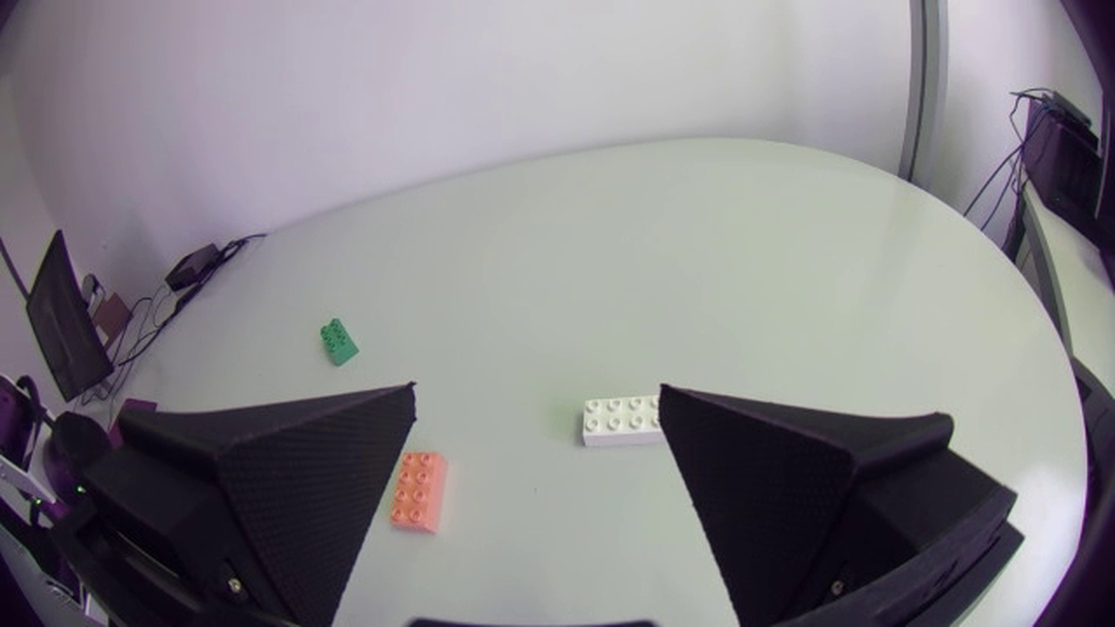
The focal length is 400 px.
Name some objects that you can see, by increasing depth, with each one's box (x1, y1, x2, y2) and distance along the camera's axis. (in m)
orange toy brick: [390, 453, 448, 533], 0.262 m
white toy brick: [582, 395, 666, 448], 0.267 m
green toy brick: [321, 319, 359, 366], 0.407 m

